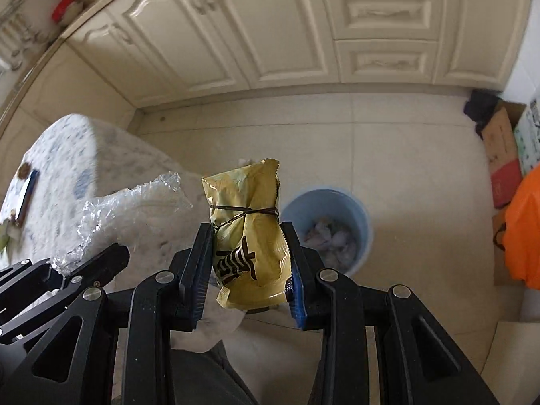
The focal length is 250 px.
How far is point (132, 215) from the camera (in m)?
0.14
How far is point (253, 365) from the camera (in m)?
0.63
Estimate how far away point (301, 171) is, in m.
0.91
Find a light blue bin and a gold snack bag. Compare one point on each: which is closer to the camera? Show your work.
Light blue bin: at (334, 203), depth ≈ 63.4 cm
Gold snack bag: at (252, 265), depth ≈ 9.4 cm
Comparison: 9.4 < 63.4
Answer: gold snack bag
